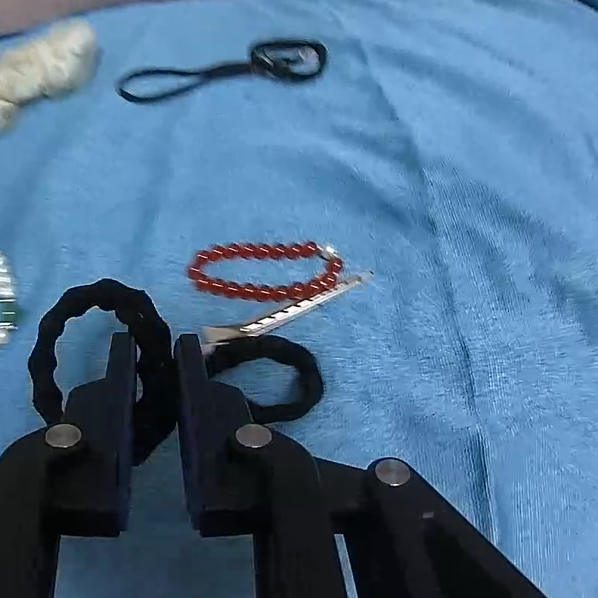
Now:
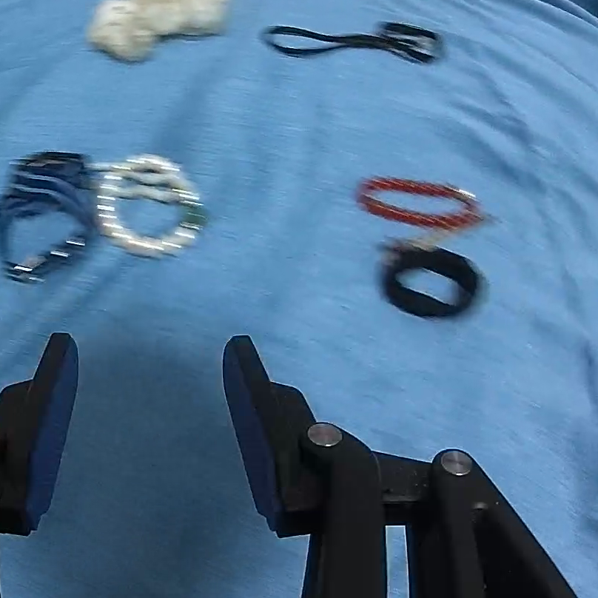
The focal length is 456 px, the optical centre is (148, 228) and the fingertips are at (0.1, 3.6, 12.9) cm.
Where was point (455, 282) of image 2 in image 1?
[298, 373]
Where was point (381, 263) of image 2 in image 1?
[206, 354]
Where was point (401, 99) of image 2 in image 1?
[263, 137]
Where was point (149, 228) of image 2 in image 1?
out of view
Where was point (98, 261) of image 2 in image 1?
out of view
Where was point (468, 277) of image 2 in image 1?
[314, 366]
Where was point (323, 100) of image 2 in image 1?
[168, 155]
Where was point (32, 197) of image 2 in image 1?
out of view
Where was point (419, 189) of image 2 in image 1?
[266, 253]
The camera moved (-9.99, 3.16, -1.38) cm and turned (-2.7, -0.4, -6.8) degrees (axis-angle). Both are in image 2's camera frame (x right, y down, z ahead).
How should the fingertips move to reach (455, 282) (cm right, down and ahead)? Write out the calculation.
Same point in image 1: (298, 373)
Lens distortion: too large to triangulate
Depth ≈ 19.1 cm
Right of the camera ≈ 15.5 cm
Down from the camera ≈ 2.7 cm
From the fingertips = (right, down, depth) − fingertips = (15.5, 2.7, 19.1) − (0.1, 3.6, 12.9) = (15.4, -0.9, 6.2) cm
If I closed now, would that point be between the fingertips? no
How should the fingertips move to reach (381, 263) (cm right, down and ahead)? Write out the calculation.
Same point in image 1: (206, 354)
Lens distortion: too large to triangulate
Depth ≈ 20.8 cm
Right of the camera ≈ 11.7 cm
Down from the camera ≈ 1.8 cm
From the fingertips = (right, down, depth) − fingertips = (11.7, 1.8, 20.8) − (0.1, 3.6, 12.9) = (11.6, -1.8, 7.9) cm
If I closed now, would that point be between the fingertips? no
